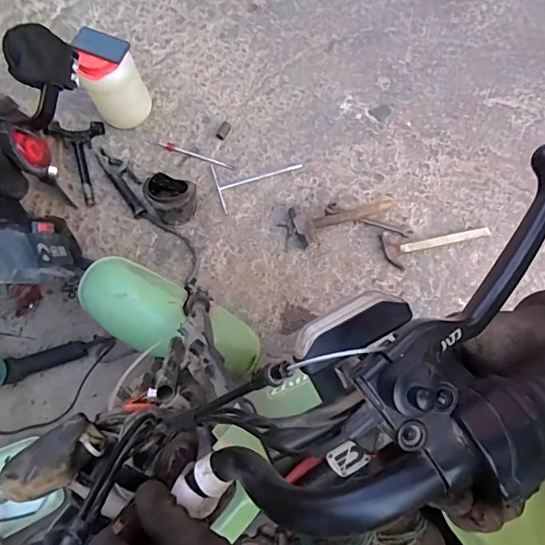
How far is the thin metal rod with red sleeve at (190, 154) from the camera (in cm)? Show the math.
Edges: (156, 143), (234, 169)
Actual size ≈ 27.3 cm
Size in pixels = √((234 - 156)² + (169 - 143)²) = 82 px
Focal length ≈ 440 px
Distance from the camera = focal length × actual size / size in pixels = 440 × 27.3 / 82 = 146.5 cm
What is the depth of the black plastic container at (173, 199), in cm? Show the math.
Edges: (143, 195), (196, 195)
Actual size ≈ 16.2 cm
Size in pixels = 196 - 143 = 53 px
Distance from the camera = focal length × actual size / size in pixels = 440 × 16.2 / 53 = 134.5 cm
